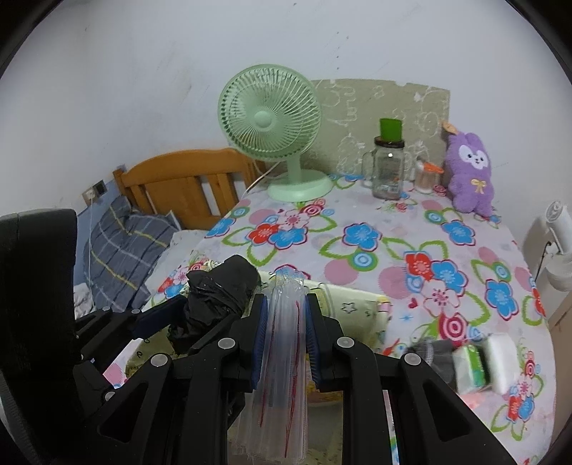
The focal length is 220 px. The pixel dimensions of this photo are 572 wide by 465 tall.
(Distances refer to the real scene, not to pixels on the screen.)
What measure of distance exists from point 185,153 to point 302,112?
557 mm

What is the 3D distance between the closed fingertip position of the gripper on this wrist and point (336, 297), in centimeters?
7.5

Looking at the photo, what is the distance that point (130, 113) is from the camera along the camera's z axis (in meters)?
0.701

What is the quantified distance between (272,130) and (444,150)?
1.548 feet

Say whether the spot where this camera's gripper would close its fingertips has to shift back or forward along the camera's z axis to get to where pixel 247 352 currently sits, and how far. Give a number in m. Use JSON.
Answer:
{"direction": "back", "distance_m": 0.055}

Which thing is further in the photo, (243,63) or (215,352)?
(243,63)

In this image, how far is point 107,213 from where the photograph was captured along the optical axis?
0.929 meters

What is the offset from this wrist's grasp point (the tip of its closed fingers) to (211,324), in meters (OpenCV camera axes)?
(-0.052, 0.020, 0.013)

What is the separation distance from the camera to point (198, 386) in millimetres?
54

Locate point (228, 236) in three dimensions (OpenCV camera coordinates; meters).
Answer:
(-0.116, -0.017, 0.454)

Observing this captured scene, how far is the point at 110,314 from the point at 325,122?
627mm

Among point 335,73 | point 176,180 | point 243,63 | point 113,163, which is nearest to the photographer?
point 335,73

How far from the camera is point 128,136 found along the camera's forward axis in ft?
2.607

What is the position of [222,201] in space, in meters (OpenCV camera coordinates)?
(-0.237, -0.169, 0.820)

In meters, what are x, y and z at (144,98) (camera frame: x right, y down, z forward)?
(-0.590, -0.618, 0.635)

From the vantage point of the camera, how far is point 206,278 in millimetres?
165

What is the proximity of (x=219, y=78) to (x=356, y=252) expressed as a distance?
0.653 meters

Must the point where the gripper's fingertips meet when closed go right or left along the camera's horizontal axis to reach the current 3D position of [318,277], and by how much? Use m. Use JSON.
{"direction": "right", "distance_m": 0.051}

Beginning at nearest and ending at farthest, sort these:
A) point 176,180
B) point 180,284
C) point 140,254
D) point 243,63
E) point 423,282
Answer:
point 423,282
point 180,284
point 243,63
point 140,254
point 176,180

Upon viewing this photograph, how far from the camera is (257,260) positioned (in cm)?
38.1

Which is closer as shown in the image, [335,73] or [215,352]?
[215,352]

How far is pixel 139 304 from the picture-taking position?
0.701 m

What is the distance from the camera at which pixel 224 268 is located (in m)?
0.188

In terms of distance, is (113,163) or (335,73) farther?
(113,163)

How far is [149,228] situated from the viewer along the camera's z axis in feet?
2.780

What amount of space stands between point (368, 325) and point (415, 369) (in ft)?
0.462

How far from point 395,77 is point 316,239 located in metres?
0.472
